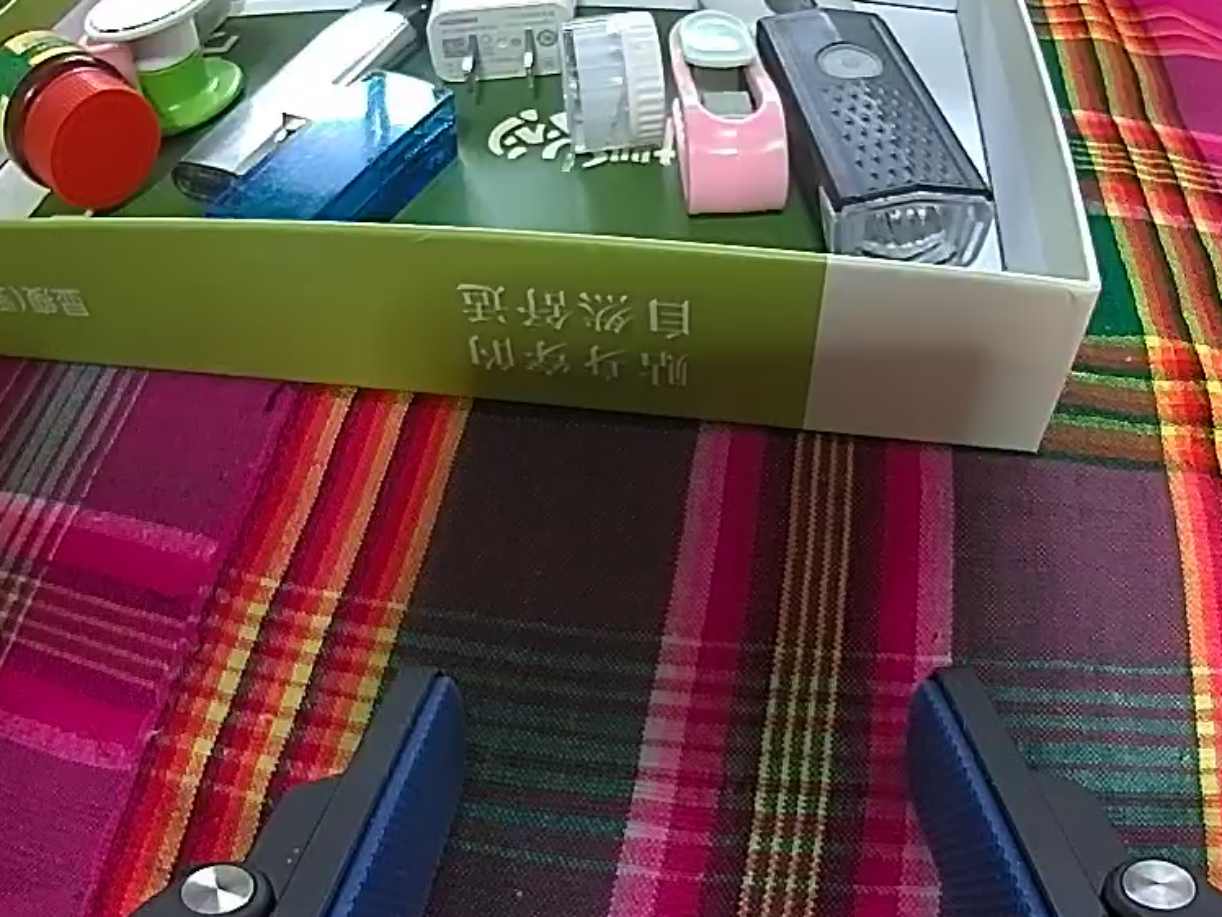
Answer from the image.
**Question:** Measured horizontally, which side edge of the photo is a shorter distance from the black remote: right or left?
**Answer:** right

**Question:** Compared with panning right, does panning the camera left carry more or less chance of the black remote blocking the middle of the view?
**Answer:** less

